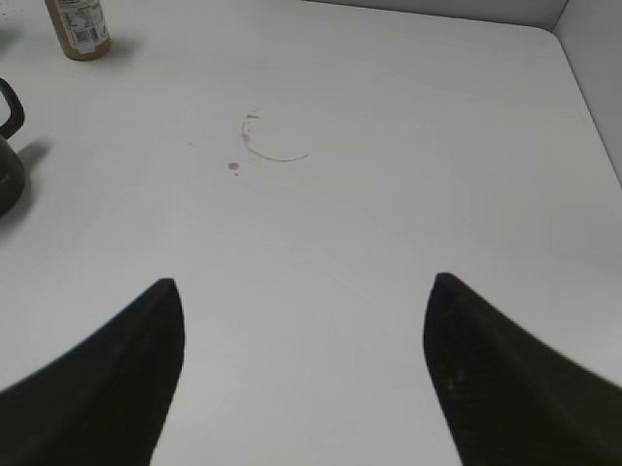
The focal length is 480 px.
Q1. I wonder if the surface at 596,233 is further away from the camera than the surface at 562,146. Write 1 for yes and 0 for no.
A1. 0

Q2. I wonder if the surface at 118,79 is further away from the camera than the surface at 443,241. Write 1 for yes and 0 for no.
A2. 1

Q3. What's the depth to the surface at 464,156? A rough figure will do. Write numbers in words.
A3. Forty-seven centimetres.

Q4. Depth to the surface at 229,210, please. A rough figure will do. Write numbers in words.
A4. Forty-one centimetres.

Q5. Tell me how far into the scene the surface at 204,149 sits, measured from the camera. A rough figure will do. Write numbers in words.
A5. Forty-five centimetres.

